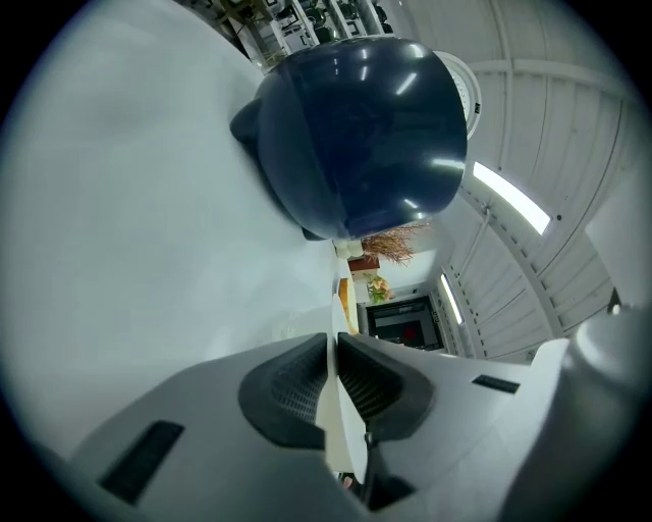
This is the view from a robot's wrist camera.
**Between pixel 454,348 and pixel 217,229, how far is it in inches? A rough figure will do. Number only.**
206

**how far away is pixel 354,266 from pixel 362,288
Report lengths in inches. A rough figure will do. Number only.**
116

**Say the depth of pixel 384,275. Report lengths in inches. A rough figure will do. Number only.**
148

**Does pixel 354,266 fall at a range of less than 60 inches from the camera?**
no

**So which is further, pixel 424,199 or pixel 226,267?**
pixel 424,199

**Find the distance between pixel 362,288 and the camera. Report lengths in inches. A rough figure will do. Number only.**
19

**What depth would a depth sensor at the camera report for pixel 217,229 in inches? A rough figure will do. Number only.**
4

